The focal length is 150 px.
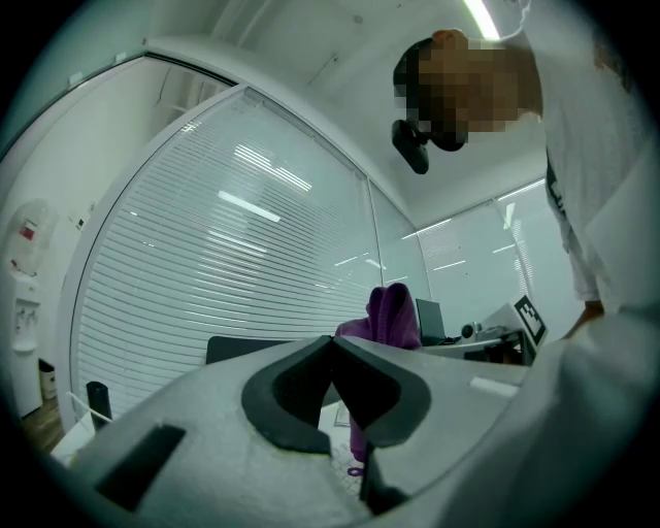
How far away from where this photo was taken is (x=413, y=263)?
1.572m

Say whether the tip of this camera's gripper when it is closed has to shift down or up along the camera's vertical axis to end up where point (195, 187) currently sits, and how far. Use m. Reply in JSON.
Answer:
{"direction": "up", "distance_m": 0.302}

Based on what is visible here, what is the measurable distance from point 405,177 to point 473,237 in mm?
1281

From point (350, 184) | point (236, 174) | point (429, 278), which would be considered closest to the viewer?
point (236, 174)

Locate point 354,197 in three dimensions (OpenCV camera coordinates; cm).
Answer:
(17.6, -48.0, 109.6)

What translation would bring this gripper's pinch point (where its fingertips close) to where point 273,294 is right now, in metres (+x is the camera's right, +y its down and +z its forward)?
(-0.200, 0.057, 0.395)

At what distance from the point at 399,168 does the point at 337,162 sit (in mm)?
1366

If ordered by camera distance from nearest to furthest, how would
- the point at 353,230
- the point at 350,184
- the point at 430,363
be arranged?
1. the point at 430,363
2. the point at 353,230
3. the point at 350,184

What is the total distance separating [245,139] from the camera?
57.2 cm

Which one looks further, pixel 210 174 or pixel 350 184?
pixel 350 184

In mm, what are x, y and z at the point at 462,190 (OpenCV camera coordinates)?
(1862, -1016, 1690)

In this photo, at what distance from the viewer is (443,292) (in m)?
1.688

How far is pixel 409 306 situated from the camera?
4.85 inches

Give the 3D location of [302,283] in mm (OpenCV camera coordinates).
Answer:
(-108, 82, 597)

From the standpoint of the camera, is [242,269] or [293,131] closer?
[242,269]

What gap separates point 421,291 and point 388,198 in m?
1.120

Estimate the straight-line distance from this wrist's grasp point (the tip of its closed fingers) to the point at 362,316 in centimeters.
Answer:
72.5

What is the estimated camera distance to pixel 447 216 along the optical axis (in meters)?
1.831

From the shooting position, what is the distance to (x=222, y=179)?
1.520 ft

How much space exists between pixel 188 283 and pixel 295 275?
13.99 inches

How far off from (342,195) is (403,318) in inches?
39.49

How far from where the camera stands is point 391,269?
114.0 cm

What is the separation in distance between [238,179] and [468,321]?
7.692 feet

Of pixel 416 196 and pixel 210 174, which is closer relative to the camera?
pixel 210 174

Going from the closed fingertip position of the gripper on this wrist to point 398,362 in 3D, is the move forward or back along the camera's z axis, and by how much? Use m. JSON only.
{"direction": "back", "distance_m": 0.046}

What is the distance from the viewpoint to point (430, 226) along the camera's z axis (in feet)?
6.736

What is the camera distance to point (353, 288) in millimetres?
788
